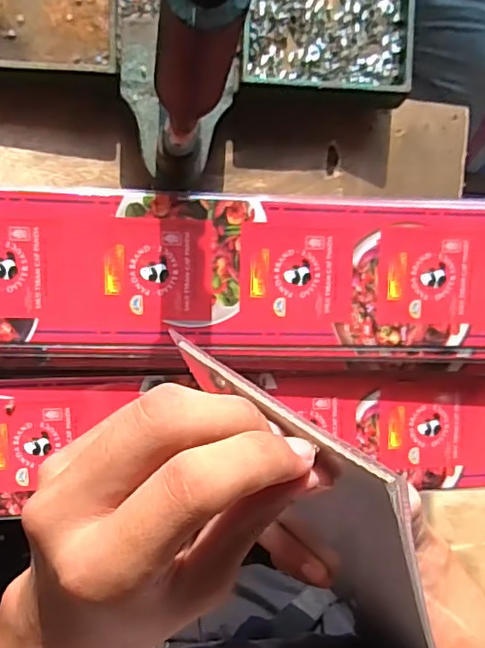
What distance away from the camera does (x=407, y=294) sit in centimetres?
48.6

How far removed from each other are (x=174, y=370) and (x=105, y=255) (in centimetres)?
10.0

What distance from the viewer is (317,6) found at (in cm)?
51.1

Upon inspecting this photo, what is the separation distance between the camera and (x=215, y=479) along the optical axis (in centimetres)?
14.4

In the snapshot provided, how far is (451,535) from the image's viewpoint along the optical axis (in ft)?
3.774

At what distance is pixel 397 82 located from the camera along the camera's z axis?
0.509 metres

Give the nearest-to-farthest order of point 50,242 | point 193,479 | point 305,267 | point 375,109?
point 193,479
point 50,242
point 305,267
point 375,109

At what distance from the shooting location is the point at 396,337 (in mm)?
481

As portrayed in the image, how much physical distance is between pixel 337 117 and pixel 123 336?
0.804 feet

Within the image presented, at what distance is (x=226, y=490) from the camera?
0.145 metres

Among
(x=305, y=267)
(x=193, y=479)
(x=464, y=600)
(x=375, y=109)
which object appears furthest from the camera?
(x=375, y=109)

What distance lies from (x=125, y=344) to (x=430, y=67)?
0.950 metres

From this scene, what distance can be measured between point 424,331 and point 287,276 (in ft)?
0.397

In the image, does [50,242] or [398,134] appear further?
[398,134]

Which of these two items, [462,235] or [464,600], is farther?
[462,235]

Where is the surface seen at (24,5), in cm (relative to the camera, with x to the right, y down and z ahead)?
(-16.8, -23.1, 47.2)

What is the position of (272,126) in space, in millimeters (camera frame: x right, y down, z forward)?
(19, -147, 498)

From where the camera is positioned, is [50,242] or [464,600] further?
[50,242]

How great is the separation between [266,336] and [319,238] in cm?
8.4

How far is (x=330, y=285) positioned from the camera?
1.549 ft

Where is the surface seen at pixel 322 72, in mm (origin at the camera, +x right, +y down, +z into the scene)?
(57, -184, 502)

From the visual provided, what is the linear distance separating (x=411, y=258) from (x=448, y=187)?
0.314 feet

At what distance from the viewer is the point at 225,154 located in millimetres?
499
